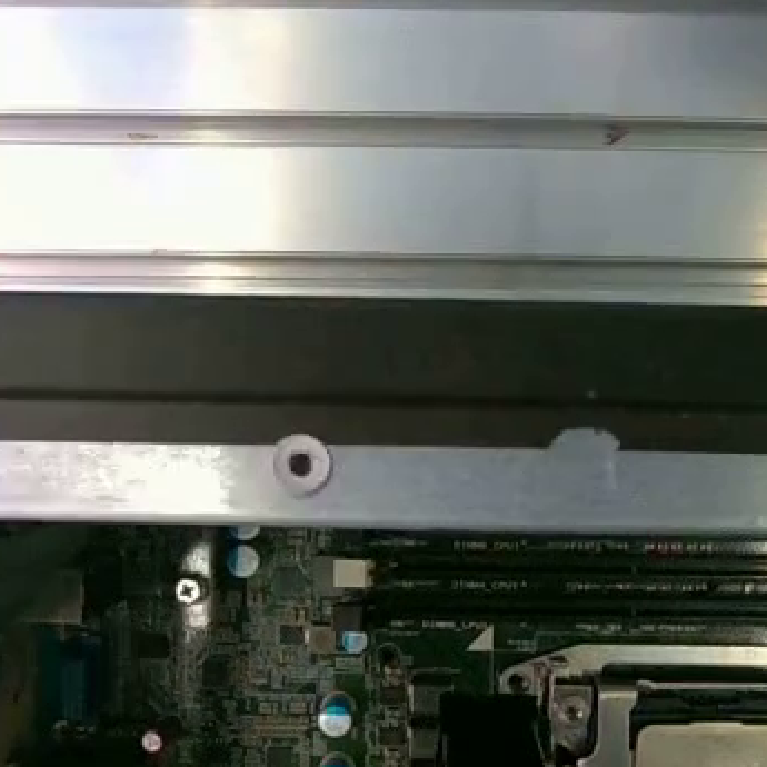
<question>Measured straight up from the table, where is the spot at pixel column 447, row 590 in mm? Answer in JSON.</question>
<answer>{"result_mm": 33}</answer>
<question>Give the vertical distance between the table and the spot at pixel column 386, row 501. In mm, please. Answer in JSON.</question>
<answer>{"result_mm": 179}</answer>
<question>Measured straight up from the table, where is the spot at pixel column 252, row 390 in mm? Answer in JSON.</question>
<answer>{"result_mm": 180}</answer>
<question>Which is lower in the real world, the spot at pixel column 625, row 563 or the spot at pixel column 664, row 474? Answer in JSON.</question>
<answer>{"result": "spot at pixel column 625, row 563"}</answer>
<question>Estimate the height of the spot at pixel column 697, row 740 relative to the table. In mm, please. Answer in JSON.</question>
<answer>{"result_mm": 42}</answer>
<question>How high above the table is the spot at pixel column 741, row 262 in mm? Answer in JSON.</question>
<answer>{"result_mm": 0}</answer>
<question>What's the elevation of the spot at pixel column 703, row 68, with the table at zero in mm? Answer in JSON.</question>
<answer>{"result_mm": 0}</answer>
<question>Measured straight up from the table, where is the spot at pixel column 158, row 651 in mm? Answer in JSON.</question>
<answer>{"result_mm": 32}</answer>
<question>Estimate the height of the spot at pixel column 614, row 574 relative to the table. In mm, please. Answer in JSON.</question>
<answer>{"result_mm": 33}</answer>
